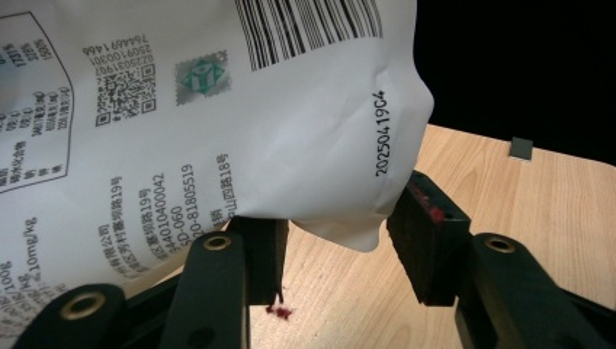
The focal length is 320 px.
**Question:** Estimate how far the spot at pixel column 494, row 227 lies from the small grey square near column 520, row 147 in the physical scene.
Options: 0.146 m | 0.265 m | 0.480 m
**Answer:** 0.146 m

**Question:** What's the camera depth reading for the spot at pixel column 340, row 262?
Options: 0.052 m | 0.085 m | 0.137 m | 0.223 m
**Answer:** 0.223 m

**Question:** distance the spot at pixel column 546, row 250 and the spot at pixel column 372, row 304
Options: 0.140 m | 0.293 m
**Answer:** 0.140 m

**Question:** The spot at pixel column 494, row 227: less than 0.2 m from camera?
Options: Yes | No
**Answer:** No

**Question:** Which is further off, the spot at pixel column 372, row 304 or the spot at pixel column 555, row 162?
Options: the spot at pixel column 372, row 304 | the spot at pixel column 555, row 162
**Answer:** the spot at pixel column 555, row 162

